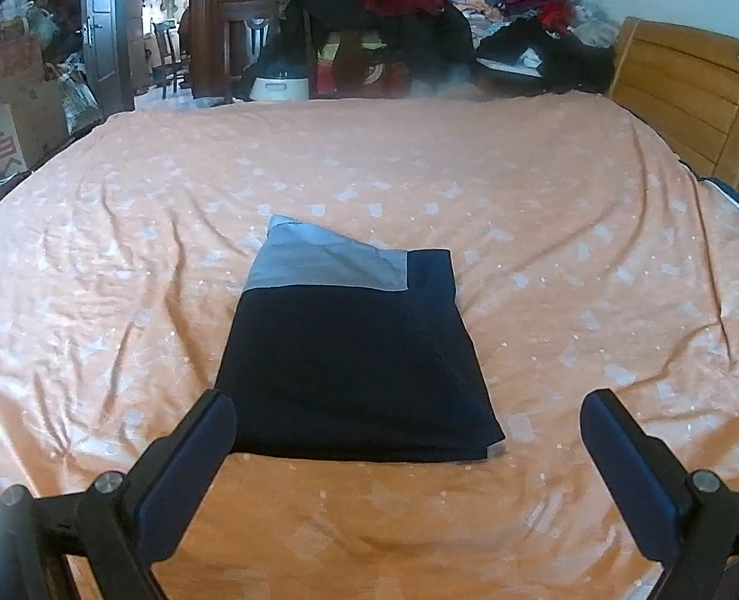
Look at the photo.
the spot at [493, 424] depth from viewpoint - 13.4 inches.
depth separation the dark garment at [355, 367] to the neat rectangle mid-bed at [542, 235] - 8.8 inches.
range to the spot at [516, 556] - 10.2 inches.
point-to-point distance the dark garment at [355, 367]–the neat rectangle mid-bed at [542, 235] - 16.0 inches.
the spot at [301, 67]-the spot at [422, 21] closer to camera - The spot at [422, 21].
